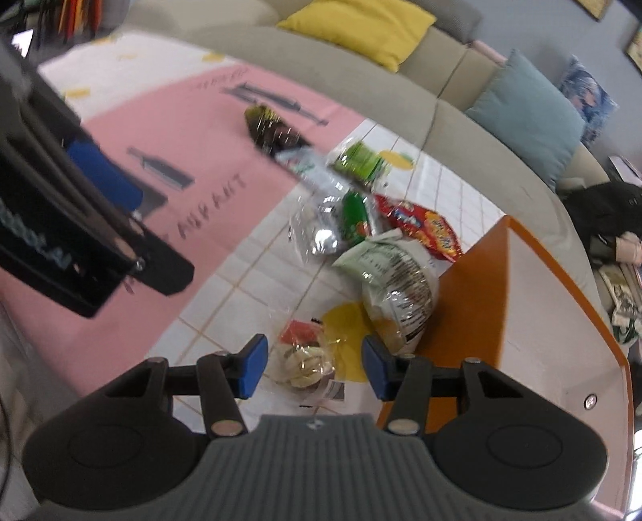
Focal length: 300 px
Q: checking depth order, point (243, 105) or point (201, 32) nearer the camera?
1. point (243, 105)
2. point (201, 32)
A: 1.
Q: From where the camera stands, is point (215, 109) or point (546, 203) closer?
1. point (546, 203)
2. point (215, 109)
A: 2.
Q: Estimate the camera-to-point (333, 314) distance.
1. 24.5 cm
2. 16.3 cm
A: 1.
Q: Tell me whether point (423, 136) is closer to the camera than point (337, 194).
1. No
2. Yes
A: 1.
